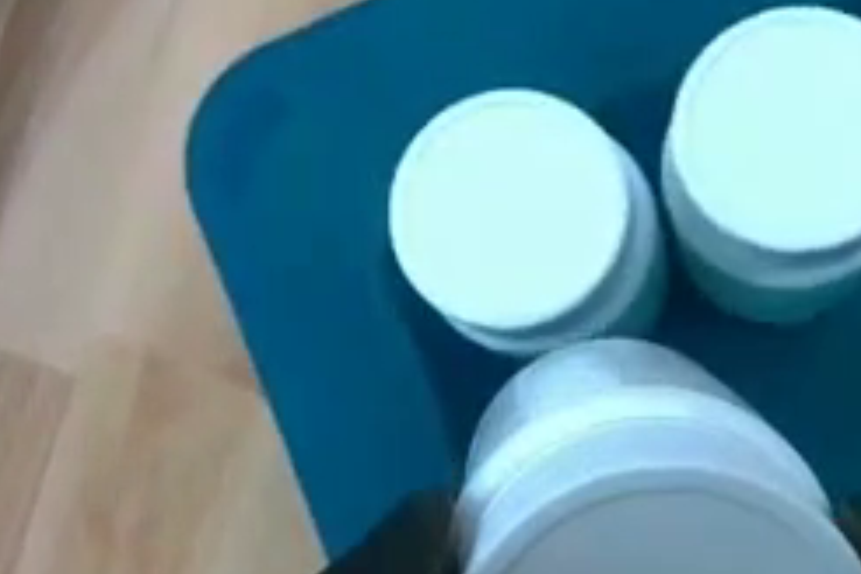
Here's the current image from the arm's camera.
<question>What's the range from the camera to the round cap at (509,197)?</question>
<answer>approx. 0.165m</answer>
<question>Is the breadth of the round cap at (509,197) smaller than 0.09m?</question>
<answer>yes</answer>
